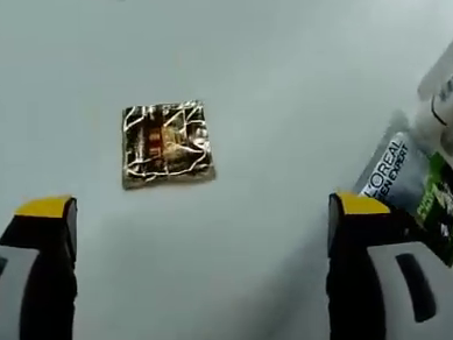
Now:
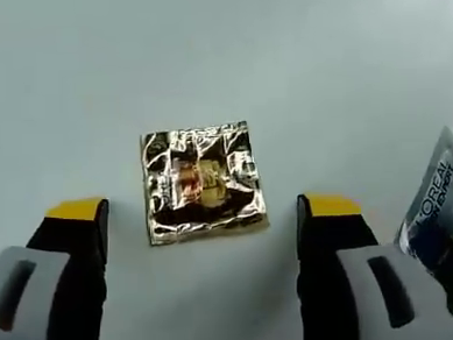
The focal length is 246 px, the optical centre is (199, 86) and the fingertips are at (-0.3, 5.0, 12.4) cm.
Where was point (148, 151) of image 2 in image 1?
[128, 119]
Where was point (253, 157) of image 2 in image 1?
[205, 126]
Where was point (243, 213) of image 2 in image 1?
[195, 166]
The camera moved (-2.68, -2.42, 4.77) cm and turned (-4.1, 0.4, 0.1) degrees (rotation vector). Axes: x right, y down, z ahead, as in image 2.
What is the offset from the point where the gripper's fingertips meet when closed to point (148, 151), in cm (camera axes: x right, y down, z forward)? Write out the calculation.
In image 1: (128, 119)
Lens distortion: small
Corrected for the turn = (128, 119) rotated by (4.1, -0.4, -0.1) degrees = (127, 101)
Shift in y = 101 − 151 = -50 px
Pixels from centre = 101 − 86 = 15 px
Depth = (focal length × move down − pixels from centre × move ahead) / shift = (246 × (-2.42) − 15 × 4.77) / (-50) = (-595.32 − 71.55) / (-50) = -666.87 / (-50) = 13.3 cm
Right of the camera ≈ -2.9 cm
Down from the camera ≈ 3.7 cm
Offset = (right, down, depth) − fingertips = (-2.9, 3.7, 13.3) − (-0.3, 5.0, 12.4) = (-2.6, -1.3, 0.9) cm
Between the fingers? maybe
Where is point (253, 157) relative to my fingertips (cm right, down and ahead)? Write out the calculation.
In image 1: (205, 126)
Lens distortion: small
Corrected for the turn = (205, 126) rotated by (4.1, -0.4, -0.1) degrees = (203, 108)
Shift in x = 203 − 253 = -50 px
Pixels from centre = 203 − 199 = 4 px
Depth = (focal length × move right − pixels from centre × move ahead) / shift = (246 × (-2.68) − 4 × 4.77) / (-50) = (-659.28 − 19.08) / (-50) = -678.36 / (-50) = 13.6 cm
Right of the camera ≈ 3.1 cm
Down from the camera ≈ 4.2 cm
Offset = (right, down, depth) − fingertips = (3.1, 4.2, 13.6) − (-0.3, 5.0, 12.4) = (3.4, -0.8, 1.2) cm
Between the fingers? maybe
